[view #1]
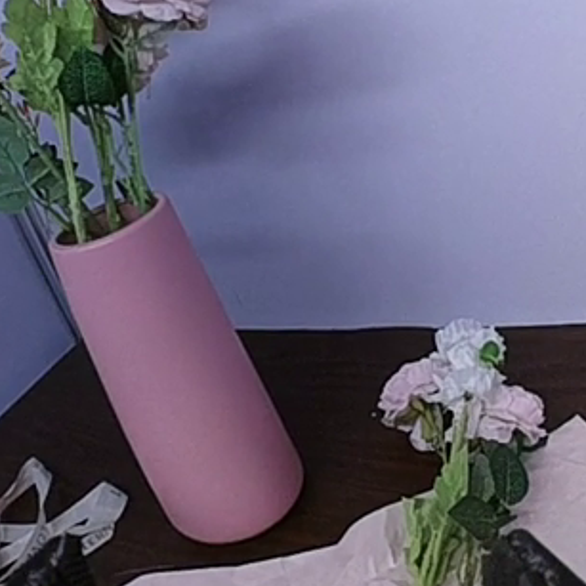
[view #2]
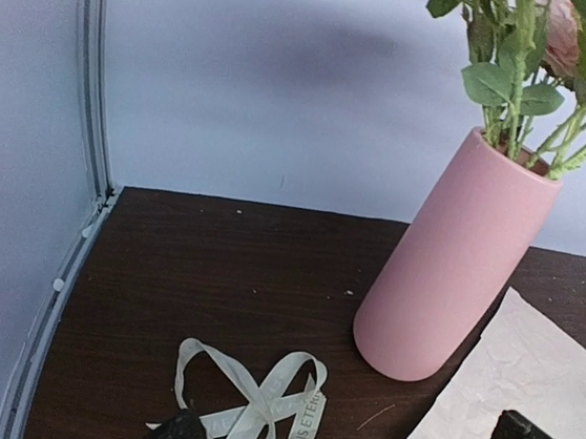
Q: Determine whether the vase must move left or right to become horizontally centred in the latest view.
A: Left.
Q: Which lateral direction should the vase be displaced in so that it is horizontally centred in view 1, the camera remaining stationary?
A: Right.
